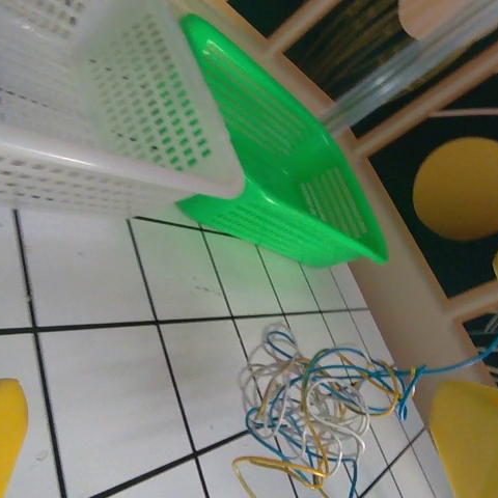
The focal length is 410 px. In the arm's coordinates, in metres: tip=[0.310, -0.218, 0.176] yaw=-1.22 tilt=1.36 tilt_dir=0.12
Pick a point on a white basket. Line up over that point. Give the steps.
White basket: pixel (72, 104)
Spot straight below the gripper: left of the picture
Offset right in the picture ≈ -0.042 m (measured parallel to the ground, though from here the point appears right of the landing spot)
Offset up in the picture ≈ 0.315 m
Picture right, in the arm's axes = (cos(yaw), sin(yaw)) = (cos(-1.22), sin(-1.22)) = (0.344, -0.939)
Picture up, in the arm's axes = (-sin(yaw), cos(yaw)) = (0.939, 0.344)
Move = offset right * picture right + offset up * picture up = -0.042 * (0.344, -0.939) + 0.315 * (0.939, 0.344) = (0.281, 0.148) m
Goal = tip + move = (0.310, -0.218) + (0.281, 0.148) = (0.591, -0.070) m
Length of the move = sqrt(0.281^2 + 0.148^2) = 0.318 m
Lined up already (within 0.02 m)? 0.318 >= 0.02, so no
